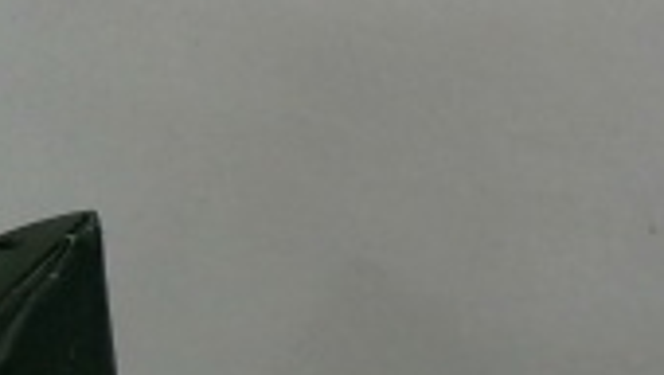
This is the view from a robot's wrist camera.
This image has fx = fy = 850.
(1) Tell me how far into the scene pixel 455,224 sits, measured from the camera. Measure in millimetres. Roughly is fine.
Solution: 144
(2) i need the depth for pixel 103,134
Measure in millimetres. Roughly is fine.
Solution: 159
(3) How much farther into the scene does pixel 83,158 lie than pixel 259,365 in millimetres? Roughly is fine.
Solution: 22
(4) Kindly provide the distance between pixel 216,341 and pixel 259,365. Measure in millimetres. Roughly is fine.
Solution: 8
